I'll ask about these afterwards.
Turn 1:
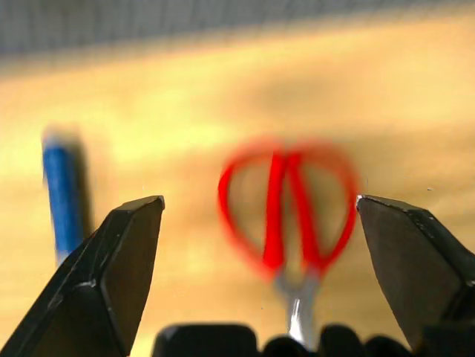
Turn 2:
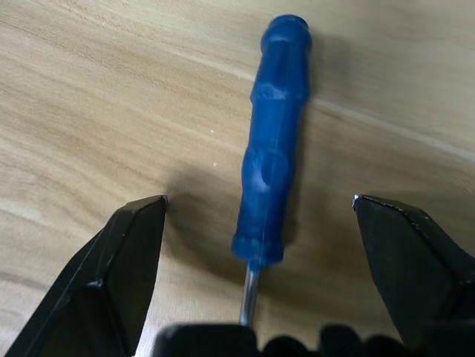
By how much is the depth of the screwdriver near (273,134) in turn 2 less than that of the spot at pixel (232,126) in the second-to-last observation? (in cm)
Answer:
11.0 centimetres.
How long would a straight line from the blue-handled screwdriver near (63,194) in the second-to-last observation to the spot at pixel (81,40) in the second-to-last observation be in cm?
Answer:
13.1 centimetres.
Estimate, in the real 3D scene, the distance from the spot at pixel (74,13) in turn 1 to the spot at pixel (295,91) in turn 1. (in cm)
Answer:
17.3 centimetres.
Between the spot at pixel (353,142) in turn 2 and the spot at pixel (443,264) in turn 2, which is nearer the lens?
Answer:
The spot at pixel (443,264) in turn 2.
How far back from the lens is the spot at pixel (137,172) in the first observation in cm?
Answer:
20.0 centimetres.
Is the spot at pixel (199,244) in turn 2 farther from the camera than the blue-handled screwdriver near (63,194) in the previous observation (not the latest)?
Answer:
Nope.
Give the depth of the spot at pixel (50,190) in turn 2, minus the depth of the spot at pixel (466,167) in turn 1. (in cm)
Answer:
-6.7 centimetres.
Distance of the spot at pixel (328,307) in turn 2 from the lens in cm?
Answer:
9.8 centimetres.
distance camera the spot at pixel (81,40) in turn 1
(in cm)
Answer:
23.3 centimetres.
